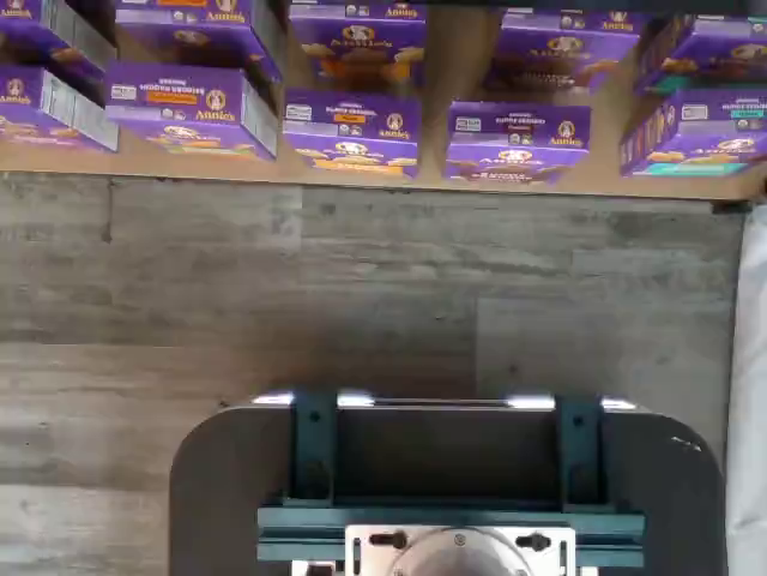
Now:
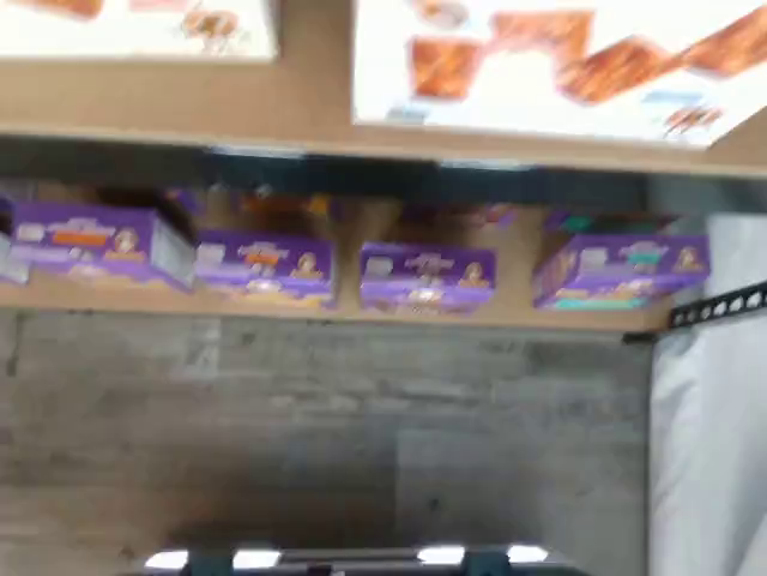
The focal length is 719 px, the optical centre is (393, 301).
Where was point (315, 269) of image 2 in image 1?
[402, 130]
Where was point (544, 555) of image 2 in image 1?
[632, 406]
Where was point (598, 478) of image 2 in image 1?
[679, 347]
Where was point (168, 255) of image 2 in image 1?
[254, 118]
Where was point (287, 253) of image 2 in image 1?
[373, 114]
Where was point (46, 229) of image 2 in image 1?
[138, 87]
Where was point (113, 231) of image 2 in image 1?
[203, 90]
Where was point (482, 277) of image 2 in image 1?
[574, 137]
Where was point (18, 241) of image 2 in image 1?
[112, 100]
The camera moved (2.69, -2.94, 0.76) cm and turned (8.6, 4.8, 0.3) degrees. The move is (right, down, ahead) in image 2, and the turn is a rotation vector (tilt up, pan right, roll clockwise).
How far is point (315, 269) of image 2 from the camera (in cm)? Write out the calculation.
Match in image 1: (402, 130)
Lens distortion: small
With the camera's turn undone = (402, 130) rotated by (-8.6, -4.8, -0.3) degrees = (341, 241)
Disparity in y = 241 - 269 = -28 px
Pixels from centre = 241 - 301 = -60 px
Depth = (focal length × move down - pixels from centre × move ahead) / disparity = (719 × (-2.94) - (-60) × 0.76) / (-28) = (-2113.86 - (-45.6)) / (-28) = -2068.26 / (-28) = 73.9 cm
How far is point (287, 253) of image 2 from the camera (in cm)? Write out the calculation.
Match in image 1: (373, 114)
Lens distortion: small
With the camera's turn undone = (373, 114) rotated by (-8.6, -4.8, -0.3) degrees = (313, 225)
Disparity in y = 225 - 253 = -28 px
Pixels from centre = 225 - 301 = -76 px
Depth = (focal length × move down - pixels from centre × move ahead) / disparity = (719 × (-2.94) - (-76) × 0.76) / (-28) = (-2113.86 - (-57.76)) / (-28) = -2056.1 / (-28) = 73.4 cm
